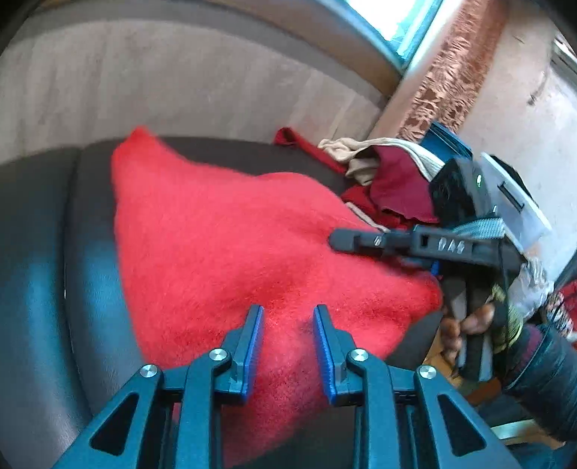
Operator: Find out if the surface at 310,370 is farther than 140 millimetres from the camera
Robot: no
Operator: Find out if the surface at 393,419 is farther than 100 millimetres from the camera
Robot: no
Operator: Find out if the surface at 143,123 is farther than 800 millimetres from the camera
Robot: no
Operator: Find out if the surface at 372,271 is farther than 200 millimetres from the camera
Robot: no
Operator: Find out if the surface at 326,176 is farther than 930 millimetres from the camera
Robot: no
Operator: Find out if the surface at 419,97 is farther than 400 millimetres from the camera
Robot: yes
